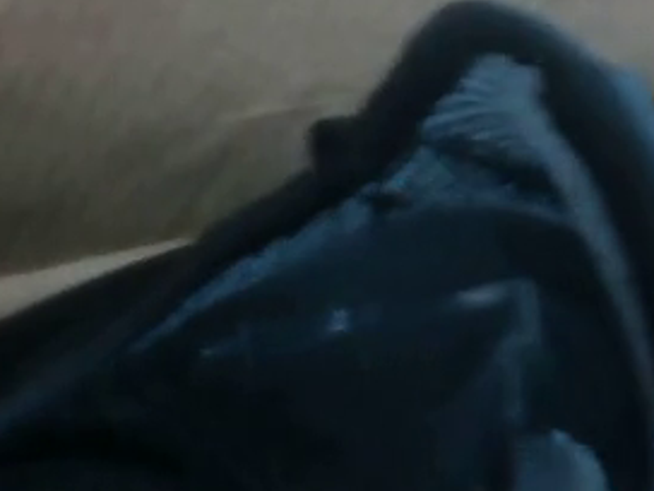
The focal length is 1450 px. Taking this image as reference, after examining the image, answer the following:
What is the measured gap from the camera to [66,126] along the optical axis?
0.579ft

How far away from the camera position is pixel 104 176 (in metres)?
0.197

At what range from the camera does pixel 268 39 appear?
176 mm

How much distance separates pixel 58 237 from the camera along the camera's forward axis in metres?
0.211

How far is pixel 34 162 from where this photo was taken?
18.4cm

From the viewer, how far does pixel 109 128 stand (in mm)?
182

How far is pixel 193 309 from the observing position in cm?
17.7

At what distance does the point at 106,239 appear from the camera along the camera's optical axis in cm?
22.0

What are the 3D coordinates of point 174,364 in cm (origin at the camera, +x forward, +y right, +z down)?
(17.6, -1.8, 1.4)

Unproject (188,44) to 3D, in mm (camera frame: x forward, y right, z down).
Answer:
(169, -16, -23)

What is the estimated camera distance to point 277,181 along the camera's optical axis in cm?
22.7

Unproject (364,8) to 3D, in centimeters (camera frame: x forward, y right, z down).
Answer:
(17.9, 0.5, -2.9)
